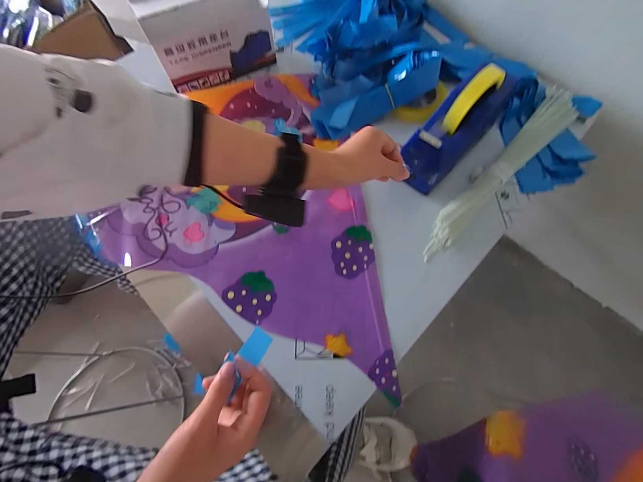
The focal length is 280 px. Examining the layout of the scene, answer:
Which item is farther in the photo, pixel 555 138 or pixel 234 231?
pixel 555 138

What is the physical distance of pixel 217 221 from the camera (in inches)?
17.50

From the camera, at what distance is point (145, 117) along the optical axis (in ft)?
0.724

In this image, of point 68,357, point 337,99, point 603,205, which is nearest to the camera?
point 337,99

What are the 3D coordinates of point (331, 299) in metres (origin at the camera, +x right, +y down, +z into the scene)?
(0.014, 0.081, 0.391)

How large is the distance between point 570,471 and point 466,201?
1.161ft

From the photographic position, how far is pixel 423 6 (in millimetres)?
642

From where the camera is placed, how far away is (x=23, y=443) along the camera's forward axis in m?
0.306

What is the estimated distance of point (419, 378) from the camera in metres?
0.790

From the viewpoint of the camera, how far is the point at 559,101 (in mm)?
519

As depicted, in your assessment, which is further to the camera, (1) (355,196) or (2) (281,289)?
(1) (355,196)

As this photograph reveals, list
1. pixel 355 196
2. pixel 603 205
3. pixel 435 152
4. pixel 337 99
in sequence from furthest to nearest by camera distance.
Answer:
pixel 603 205
pixel 337 99
pixel 355 196
pixel 435 152

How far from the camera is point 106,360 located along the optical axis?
0.826 metres

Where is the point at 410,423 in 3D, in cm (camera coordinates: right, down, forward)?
(22.7, 46.5, 72.1)

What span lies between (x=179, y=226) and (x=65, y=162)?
243mm

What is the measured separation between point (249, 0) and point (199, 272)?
0.495 meters

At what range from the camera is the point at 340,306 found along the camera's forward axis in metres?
0.386

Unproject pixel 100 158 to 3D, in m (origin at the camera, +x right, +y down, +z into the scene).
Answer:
(-0.165, -0.061, 0.210)

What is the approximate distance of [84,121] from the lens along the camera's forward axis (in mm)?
193

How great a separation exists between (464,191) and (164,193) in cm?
48.4

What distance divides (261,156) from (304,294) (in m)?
0.199

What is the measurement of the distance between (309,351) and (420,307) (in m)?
0.164
